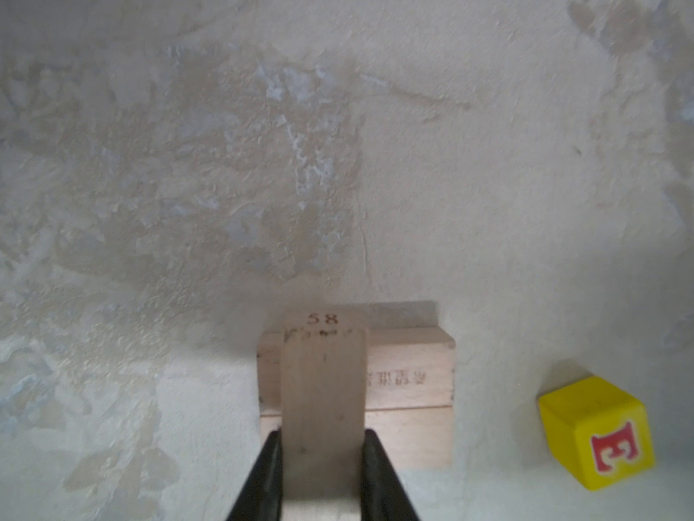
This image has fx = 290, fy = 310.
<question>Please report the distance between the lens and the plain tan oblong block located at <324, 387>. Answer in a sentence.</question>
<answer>The distance between the camera and the plain tan oblong block located at <324, 387> comes out to 8.3 cm.</answer>
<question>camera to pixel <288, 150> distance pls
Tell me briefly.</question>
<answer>Pixel <288, 150> has a depth from the camera of 11.0 cm.</answer>
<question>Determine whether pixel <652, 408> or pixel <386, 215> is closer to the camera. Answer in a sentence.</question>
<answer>Between pixel <652, 408> and pixel <386, 215>, the one that comes first in depth is pixel <386, 215>.</answer>
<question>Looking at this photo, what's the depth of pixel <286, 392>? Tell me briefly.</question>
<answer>The camera sees pixel <286, 392> at a depth of 8.2 cm.</answer>
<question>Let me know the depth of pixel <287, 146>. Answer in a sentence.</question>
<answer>Seen from the camera, pixel <287, 146> lies at a depth of 11.0 cm.</answer>
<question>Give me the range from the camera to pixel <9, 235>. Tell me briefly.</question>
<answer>The picture puts pixel <9, 235> at a depth of 10.1 cm.</answer>
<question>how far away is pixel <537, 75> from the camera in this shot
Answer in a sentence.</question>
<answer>From where the picture was taken, pixel <537, 75> is about 11.9 cm away.</answer>
